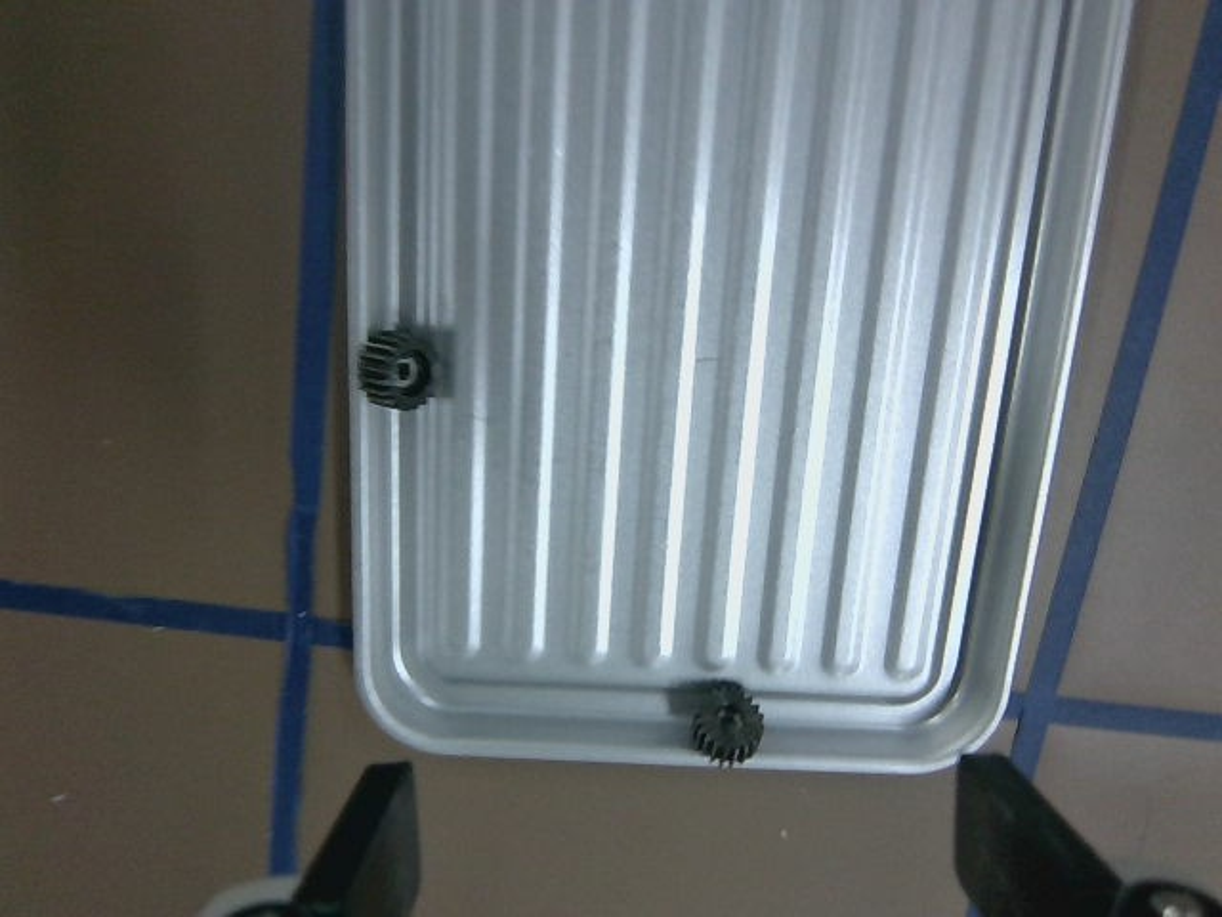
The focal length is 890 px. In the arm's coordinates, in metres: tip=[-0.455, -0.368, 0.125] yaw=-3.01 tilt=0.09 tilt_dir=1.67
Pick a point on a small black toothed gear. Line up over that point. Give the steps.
Small black toothed gear: at (728, 725)
Going straight down, the gripper lands at: (654, 566)
Gap right in the picture ≈ 0.022 m
Gap up in the picture ≈ -0.049 m
Picture right, in the arm's axes = (cos(yaw), sin(yaw)) = (cos(-3.01), sin(-3.01)) = (-0.991, -0.131)
Picture up, in the arm's axes = (-sin(yaw), cos(yaw)) = (0.131, -0.991)
Move = gap right · picture right + gap up · picture up = 0.022 · (-0.991, -0.131) + (-0.049) · (0.131, -0.991) = (-0.028, 0.046) m
Goal = tip + move = (-0.455, -0.368) + (-0.028, 0.046) = (-0.483, -0.322) m
Length of the move = √((-0.028)² + 0.046²) = 0.054 m
Already lined up (within 0.02 m)? 0.054 ≥ 0.02, so no
